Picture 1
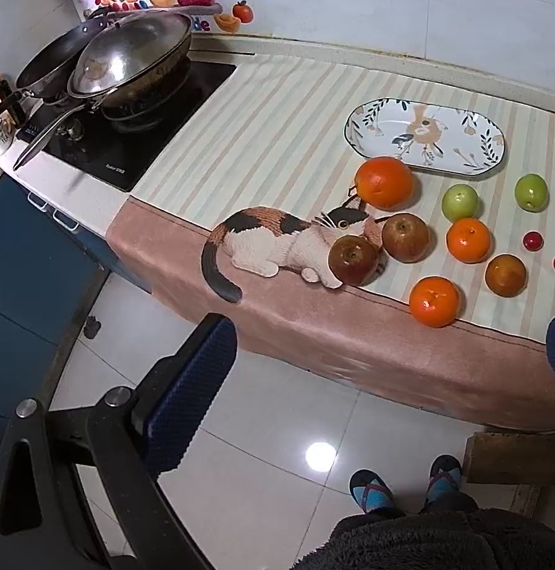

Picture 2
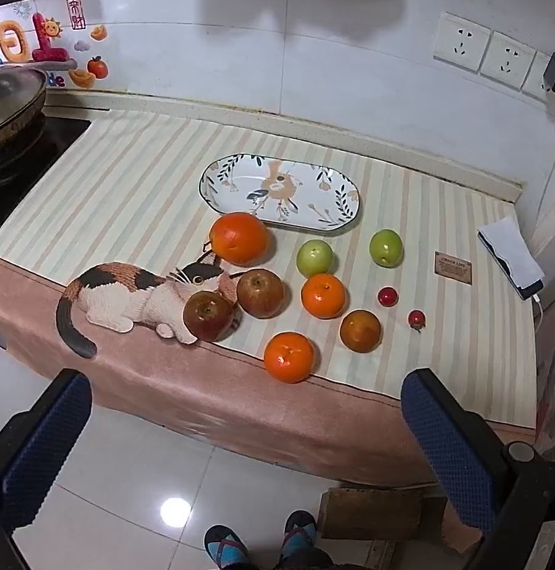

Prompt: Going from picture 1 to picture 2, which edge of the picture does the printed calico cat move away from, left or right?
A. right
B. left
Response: A. right

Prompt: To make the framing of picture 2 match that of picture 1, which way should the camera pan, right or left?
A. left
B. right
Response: A. left

